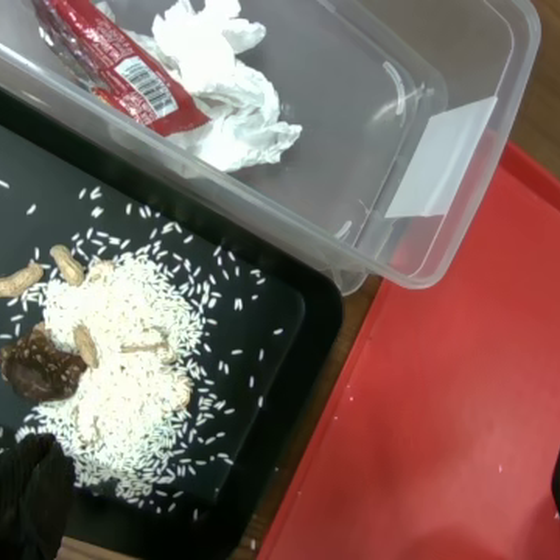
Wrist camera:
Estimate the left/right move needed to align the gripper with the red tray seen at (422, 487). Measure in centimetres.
right 8.3
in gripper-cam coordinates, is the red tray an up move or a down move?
down
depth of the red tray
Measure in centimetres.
38.5
